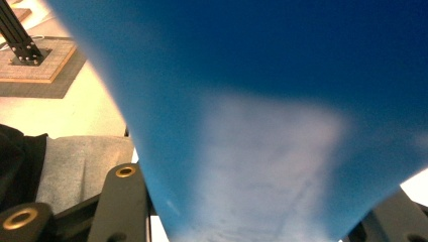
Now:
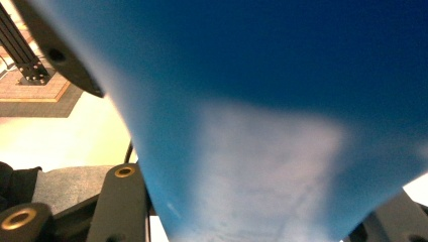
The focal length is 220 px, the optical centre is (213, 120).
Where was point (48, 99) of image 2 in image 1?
[43, 80]
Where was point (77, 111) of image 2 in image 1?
[72, 92]
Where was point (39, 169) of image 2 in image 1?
[47, 136]
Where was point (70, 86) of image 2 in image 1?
[64, 67]
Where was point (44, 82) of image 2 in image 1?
[38, 63]
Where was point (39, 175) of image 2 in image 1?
[48, 141]
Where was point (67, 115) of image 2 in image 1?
[62, 96]
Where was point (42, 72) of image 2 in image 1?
[36, 52]
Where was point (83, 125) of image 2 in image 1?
[78, 106]
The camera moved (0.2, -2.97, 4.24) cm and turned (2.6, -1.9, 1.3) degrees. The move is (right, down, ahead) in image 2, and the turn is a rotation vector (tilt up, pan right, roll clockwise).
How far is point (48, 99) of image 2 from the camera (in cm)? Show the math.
In image 1: (43, 80)
Lens distortion: small
Corrected for the turn = (43, 80) rotated by (-2.6, 1.9, -1.3) degrees = (55, 95)
Parallax in x = 55 - 48 = 7 px, too small to triangulate
Depth ≈ 119.6 cm
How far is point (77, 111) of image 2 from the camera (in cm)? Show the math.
In image 1: (72, 92)
Lens distortion: small
Corrected for the turn = (72, 92) rotated by (-2.6, 1.9, -1.3) degrees = (82, 106)
Parallax in x = 82 - 77 = 5 px, too small to triangulate
Depth ≈ 116.0 cm
